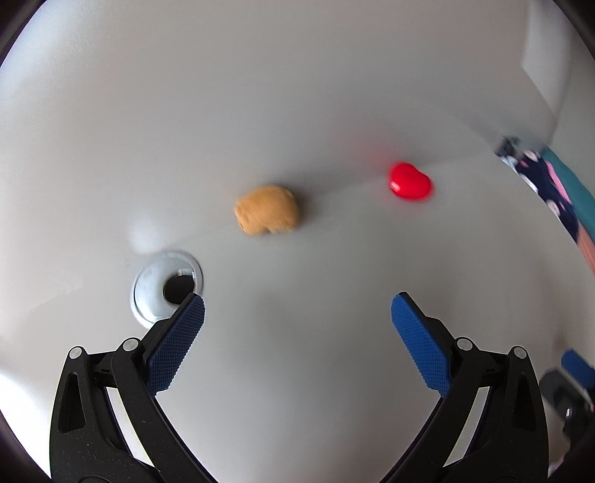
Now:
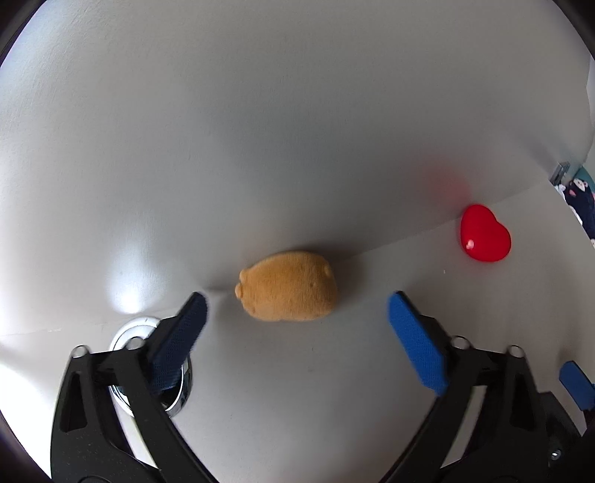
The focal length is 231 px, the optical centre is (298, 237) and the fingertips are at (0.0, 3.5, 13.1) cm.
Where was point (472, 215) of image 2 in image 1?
[399, 169]
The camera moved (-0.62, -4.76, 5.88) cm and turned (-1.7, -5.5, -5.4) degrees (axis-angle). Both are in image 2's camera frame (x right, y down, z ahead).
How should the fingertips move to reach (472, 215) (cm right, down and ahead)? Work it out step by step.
Match in image 1: (399, 169)
Lens distortion: too large to triangulate
Depth by eye ≈ 13.9 cm
Right of the camera ≈ 13.3 cm
Down from the camera ≈ -1.7 cm
Offset = (right, down, depth) - fingertips = (13.3, -1.7, 13.9) - (0.0, 3.5, 13.1) = (13.3, -5.2, 0.8) cm
Would closing now pinch that exact spot? no
